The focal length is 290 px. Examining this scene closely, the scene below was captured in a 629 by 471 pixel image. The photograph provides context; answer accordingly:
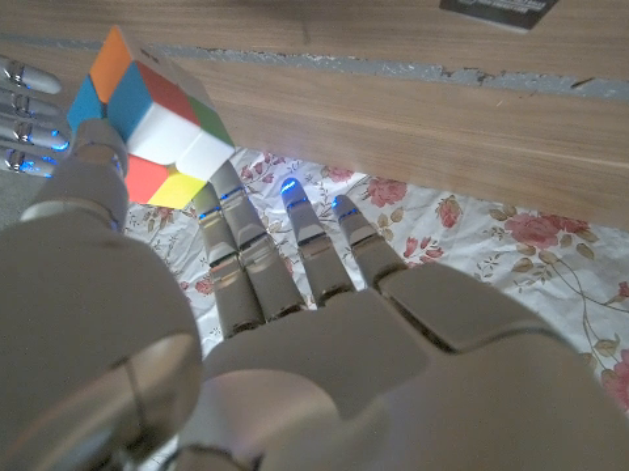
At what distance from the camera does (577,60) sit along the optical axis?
20.5cm

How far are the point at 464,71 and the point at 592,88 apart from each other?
8.0 centimetres

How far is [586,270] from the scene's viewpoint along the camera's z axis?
42.2 centimetres

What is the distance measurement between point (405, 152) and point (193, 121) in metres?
0.324

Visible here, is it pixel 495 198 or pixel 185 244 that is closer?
pixel 495 198

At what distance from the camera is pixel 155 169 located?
0.123 metres

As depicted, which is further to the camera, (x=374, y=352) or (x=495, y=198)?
(x=495, y=198)

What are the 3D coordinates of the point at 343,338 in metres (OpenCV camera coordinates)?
(0.006, 0.022, 0.069)

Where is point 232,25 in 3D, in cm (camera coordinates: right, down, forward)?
(-7.2, -16.7, 25.1)

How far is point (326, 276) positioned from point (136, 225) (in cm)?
63.6

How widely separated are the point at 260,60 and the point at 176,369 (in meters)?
0.307

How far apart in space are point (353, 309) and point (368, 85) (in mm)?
254

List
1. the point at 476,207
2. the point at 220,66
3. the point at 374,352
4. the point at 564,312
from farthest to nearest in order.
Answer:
the point at 476,207
the point at 564,312
the point at 220,66
the point at 374,352

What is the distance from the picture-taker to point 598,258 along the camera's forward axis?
0.426 m

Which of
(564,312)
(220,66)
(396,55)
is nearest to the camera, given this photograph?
(396,55)

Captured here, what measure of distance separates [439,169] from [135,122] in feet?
1.275

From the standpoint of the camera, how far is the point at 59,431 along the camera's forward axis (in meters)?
0.031

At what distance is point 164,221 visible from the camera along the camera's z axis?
0.594m

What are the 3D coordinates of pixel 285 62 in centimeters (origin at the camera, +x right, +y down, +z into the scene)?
(-3.0, -15.2, 28.1)

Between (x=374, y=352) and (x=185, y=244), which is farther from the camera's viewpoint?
(x=185, y=244)

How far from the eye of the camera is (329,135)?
0.409m

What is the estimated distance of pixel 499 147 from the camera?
32.2 cm

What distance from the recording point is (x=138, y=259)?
0.165ft
